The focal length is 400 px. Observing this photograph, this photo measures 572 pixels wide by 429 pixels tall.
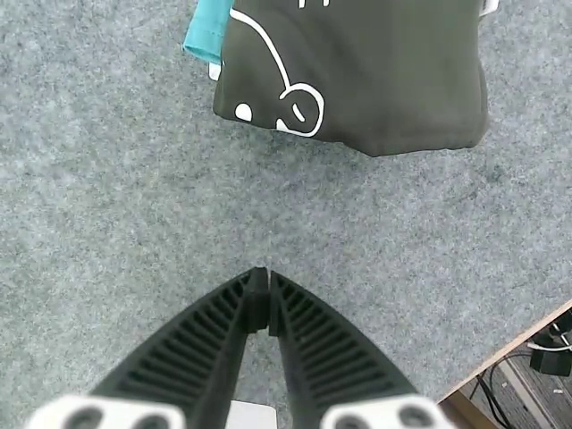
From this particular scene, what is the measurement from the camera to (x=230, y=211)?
264 millimetres

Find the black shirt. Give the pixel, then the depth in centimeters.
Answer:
(366,75), 20.9 centimeters

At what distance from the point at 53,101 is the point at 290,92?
155 mm

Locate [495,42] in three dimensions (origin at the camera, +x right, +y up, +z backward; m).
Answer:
(0.134, 0.115, -0.270)

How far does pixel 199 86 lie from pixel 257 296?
0.597 feet

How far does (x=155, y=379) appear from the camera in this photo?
84 millimetres

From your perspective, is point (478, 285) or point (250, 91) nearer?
point (250, 91)

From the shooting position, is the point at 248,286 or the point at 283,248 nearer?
the point at 248,286

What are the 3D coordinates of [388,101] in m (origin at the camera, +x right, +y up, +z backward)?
(0.049, 0.059, -0.211)

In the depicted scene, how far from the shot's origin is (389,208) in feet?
0.887

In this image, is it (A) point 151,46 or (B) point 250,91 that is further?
(A) point 151,46

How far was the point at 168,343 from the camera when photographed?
0.095m

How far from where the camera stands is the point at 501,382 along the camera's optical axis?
106.4 cm

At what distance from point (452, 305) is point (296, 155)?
0.146 metres

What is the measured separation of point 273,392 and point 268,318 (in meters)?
0.156

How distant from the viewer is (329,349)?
0.315 ft

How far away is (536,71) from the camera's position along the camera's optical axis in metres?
0.272

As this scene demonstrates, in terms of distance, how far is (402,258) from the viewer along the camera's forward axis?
0.893ft
